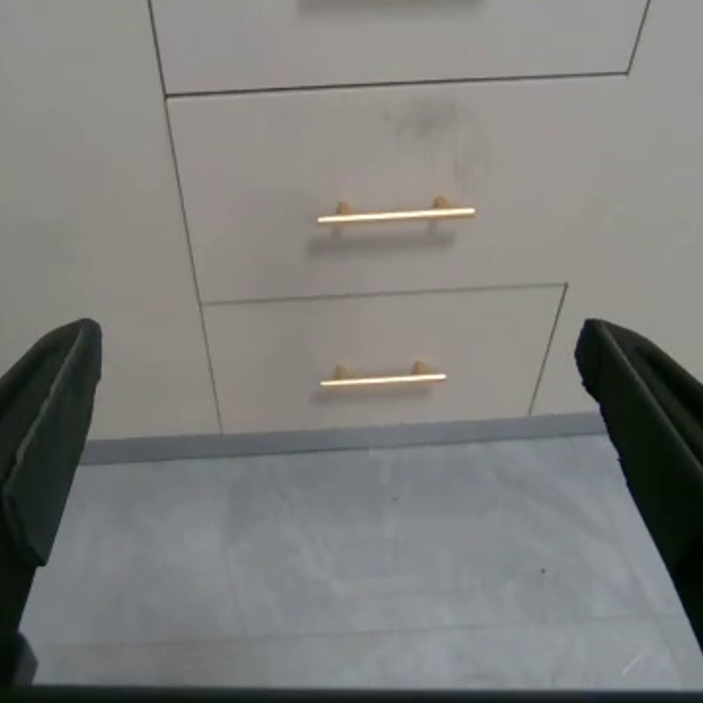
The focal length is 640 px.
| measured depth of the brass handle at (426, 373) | 797 mm. |
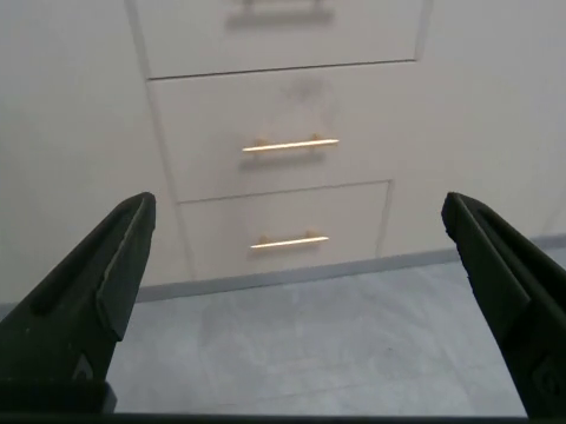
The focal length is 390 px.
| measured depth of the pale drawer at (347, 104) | 623 mm. |
